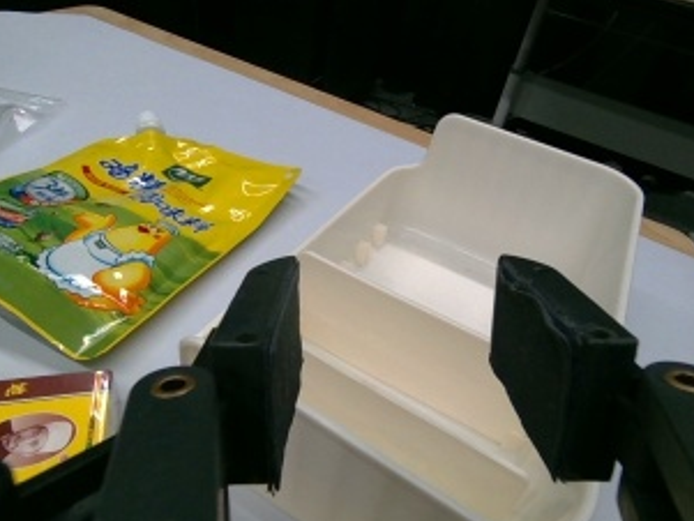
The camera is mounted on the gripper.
[request] Give me the range from the camera to the point at (653,340). Tell me briefly.
[reply] Somewhere near 32 centimetres.
[request] Depth of the point at (26,31) from the viewer? Tell me briefly.
[reply] That's 54 centimetres.
[request] In this image, which is closer: the point at (672,404) or the point at (547,130)? Tell me briefly.
[reply] The closer one is the point at (672,404).
